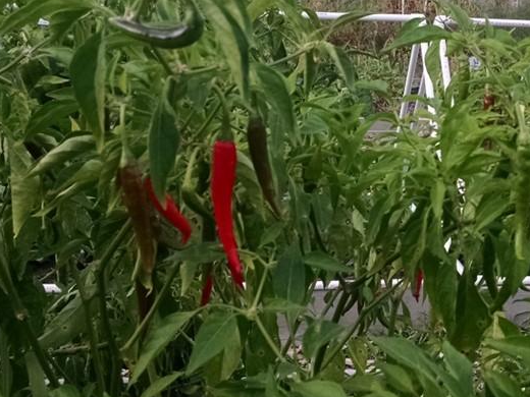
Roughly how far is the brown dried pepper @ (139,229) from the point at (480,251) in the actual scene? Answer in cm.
I'd say 34.7 cm.
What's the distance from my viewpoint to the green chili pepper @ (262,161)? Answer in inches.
Estimated at 49.8 in.
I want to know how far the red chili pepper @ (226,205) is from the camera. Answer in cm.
126.5 cm from the camera.
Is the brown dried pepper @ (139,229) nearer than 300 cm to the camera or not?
Yes
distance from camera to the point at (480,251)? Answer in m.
About 1.440 m from the camera.
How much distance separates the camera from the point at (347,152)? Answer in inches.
Its depth is about 57.3 in.
